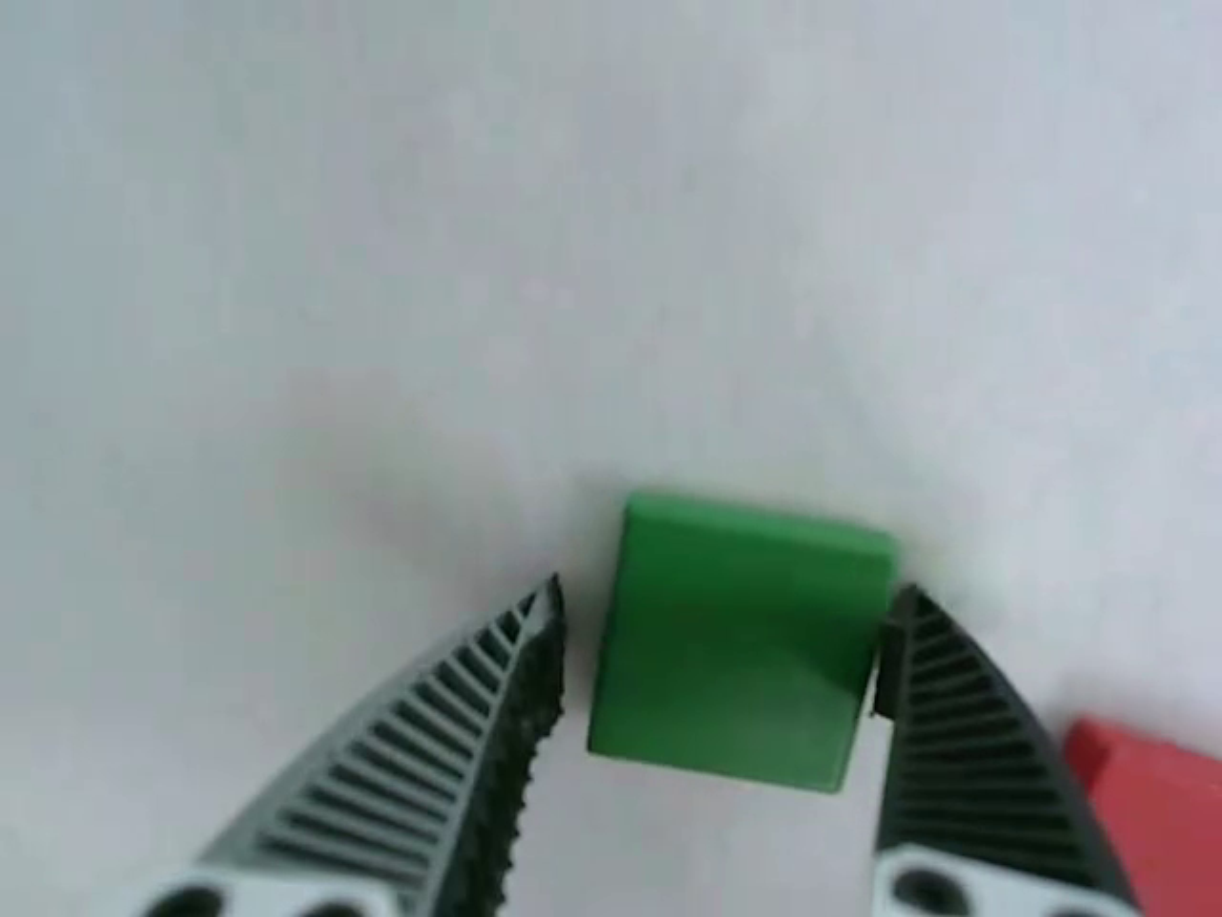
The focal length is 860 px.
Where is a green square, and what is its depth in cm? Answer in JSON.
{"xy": [739, 639], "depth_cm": 12.3}
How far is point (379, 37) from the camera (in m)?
0.113
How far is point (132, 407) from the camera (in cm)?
12.8
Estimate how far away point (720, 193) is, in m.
0.115
